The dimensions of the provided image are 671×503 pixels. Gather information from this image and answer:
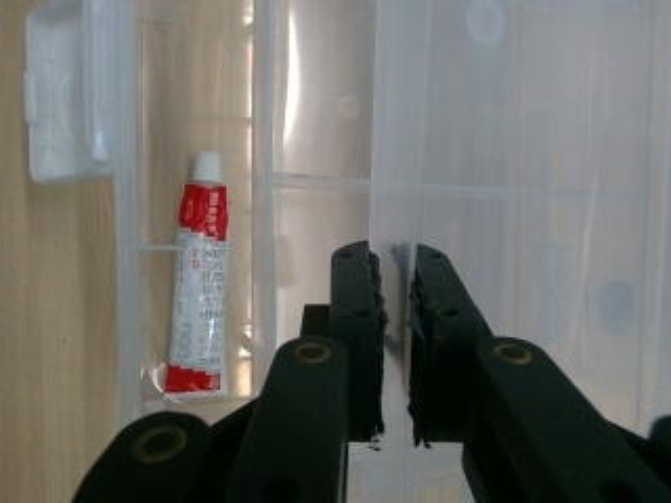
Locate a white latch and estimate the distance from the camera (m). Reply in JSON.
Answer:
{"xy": [61, 99], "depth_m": 0.182}

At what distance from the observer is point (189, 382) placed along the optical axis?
25.0 centimetres

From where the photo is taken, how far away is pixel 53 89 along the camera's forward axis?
0.18 metres

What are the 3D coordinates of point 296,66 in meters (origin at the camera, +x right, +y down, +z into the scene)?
(-0.023, -0.112, 0.275)

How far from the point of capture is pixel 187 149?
0.837 feet

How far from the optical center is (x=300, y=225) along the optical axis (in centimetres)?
28.1

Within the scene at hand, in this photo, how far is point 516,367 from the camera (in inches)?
2.64

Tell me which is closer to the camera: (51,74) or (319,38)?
(51,74)

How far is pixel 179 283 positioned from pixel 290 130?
0.362ft

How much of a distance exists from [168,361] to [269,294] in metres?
0.07

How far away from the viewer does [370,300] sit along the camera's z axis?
8.3cm

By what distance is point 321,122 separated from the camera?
283 millimetres

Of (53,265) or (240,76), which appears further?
(240,76)

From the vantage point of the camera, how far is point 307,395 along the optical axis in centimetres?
6.3

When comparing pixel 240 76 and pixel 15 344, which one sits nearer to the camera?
pixel 15 344

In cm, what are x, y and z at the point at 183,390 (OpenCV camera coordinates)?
(-8.3, 7.6, 25.1)

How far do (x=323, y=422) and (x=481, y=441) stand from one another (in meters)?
0.03

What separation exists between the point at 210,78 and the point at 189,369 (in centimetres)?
16.3

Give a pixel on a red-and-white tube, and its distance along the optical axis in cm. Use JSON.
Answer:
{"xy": [198, 292], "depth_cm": 24.5}
